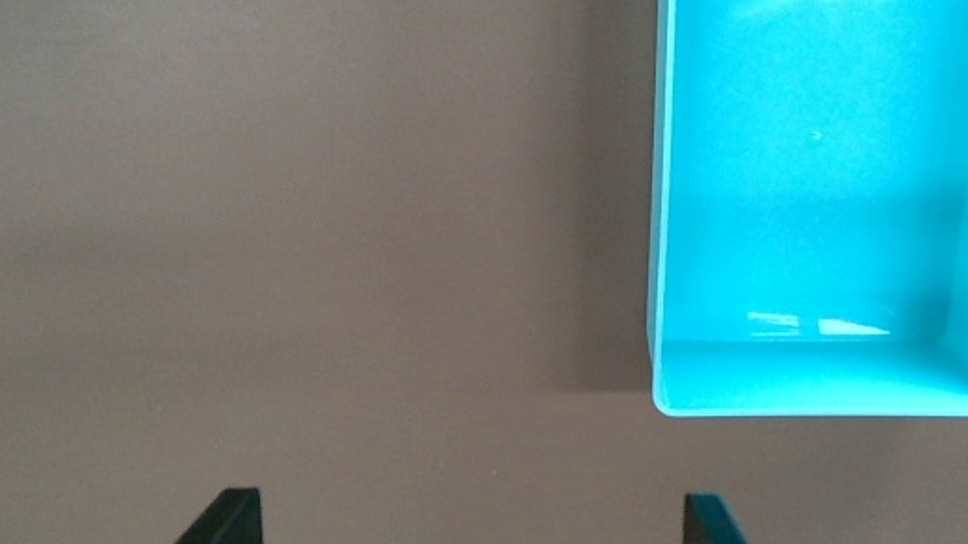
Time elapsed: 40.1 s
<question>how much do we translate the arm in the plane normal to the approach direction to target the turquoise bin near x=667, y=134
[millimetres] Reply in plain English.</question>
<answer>Move 93 mm to the right and 95 mm up.</answer>
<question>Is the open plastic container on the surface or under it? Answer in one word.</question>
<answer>On</answer>
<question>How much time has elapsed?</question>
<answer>The elapsed time is 40.1 seconds.</answer>
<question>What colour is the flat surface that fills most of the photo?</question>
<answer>Greyish brown</answer>
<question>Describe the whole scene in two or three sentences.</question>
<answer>An empty, bright blue plastic container sits on a plain brown surface, partly cut off by the right side of the view. The tips of two dark gripper fingers show at the bottom edge. The rest of the surface is bare.</answer>
